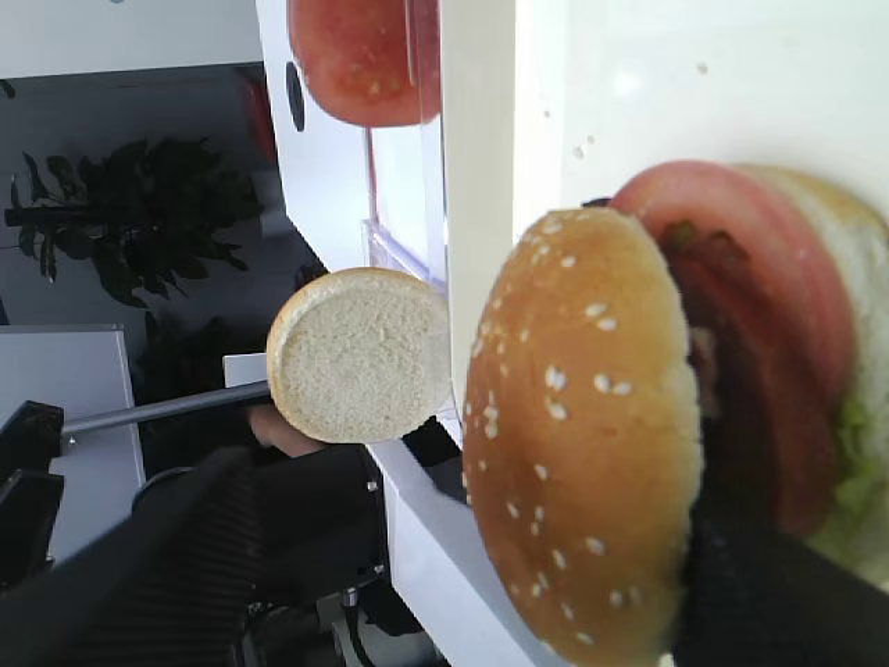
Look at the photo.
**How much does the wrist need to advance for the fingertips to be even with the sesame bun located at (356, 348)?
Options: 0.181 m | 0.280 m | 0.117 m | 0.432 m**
0.181 m

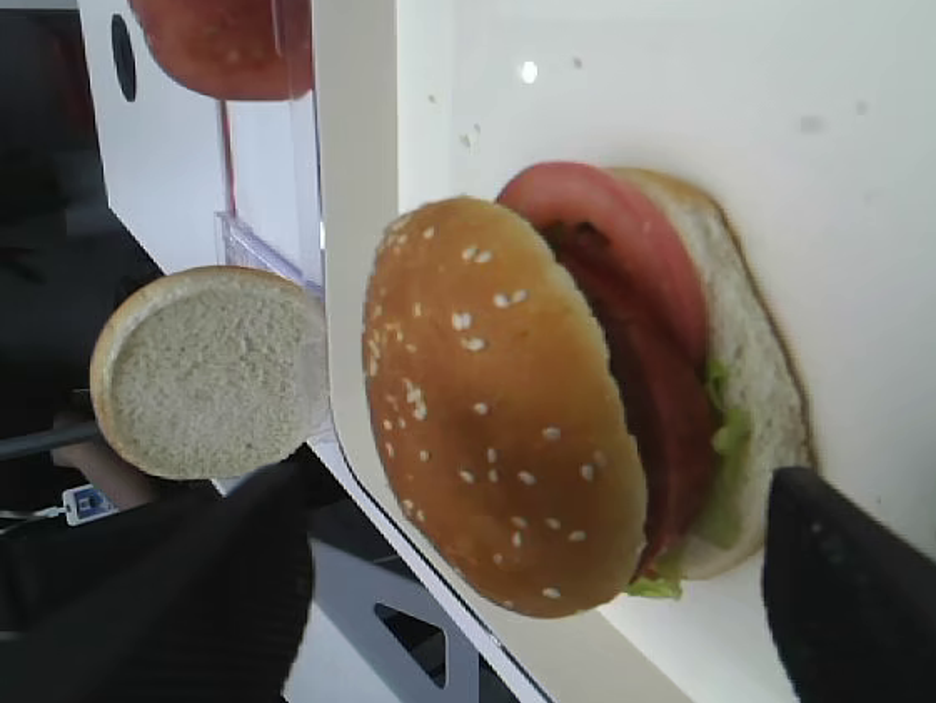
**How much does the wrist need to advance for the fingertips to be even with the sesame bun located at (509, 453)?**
0.018 m.

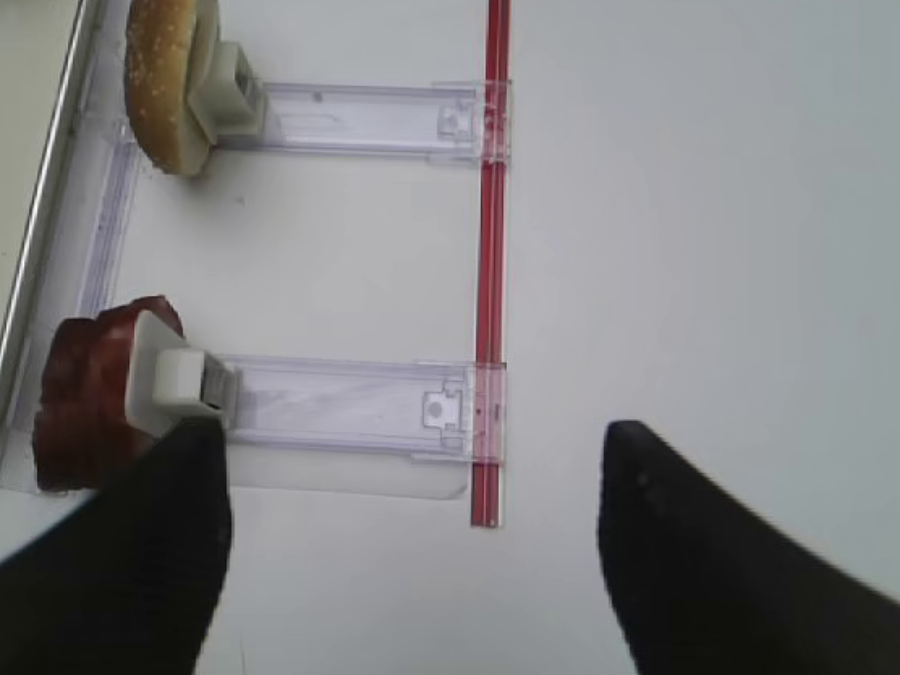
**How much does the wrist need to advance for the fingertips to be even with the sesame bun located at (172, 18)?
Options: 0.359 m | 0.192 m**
0.192 m

